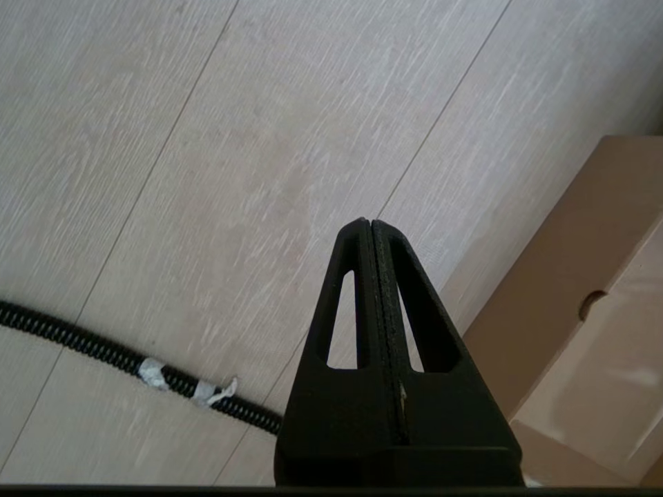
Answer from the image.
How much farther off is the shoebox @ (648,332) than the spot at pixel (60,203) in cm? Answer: Approximately 6.9 cm
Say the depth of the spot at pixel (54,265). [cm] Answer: Approximately 43.0 cm
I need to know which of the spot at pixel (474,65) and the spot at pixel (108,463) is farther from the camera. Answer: The spot at pixel (108,463)
